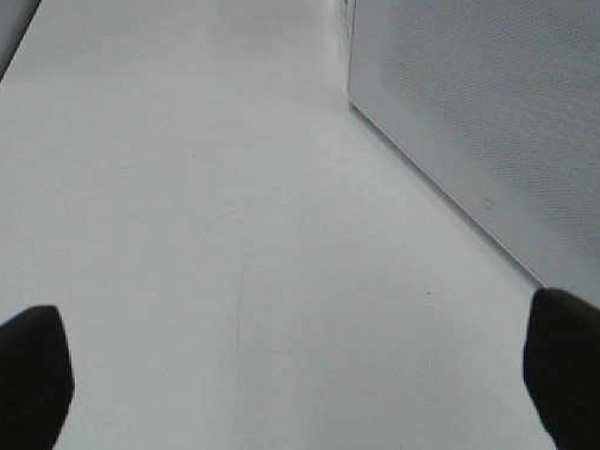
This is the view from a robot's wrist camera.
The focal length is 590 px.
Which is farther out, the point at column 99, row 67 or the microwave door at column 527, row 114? The point at column 99, row 67.
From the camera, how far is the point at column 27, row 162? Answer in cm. Approximately 51.1 cm.
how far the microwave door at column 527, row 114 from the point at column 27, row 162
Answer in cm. Approximately 40.4 cm.
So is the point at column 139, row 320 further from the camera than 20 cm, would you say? Yes.
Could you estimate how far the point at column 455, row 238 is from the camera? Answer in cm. Approximately 45.7 cm.
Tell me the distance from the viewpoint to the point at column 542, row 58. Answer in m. Approximately 0.334 m.
